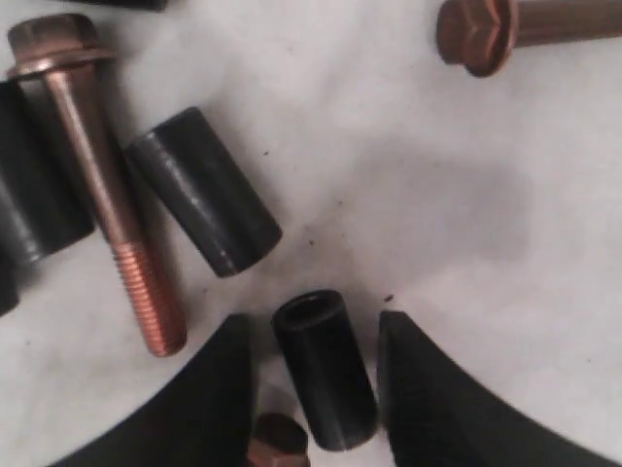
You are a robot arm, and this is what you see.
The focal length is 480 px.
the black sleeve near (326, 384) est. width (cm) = 1.8
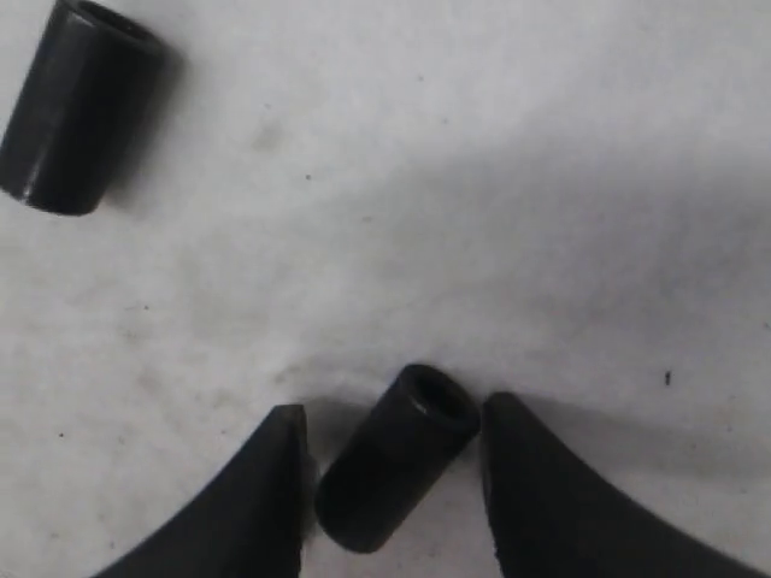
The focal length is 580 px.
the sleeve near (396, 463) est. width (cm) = 1.8
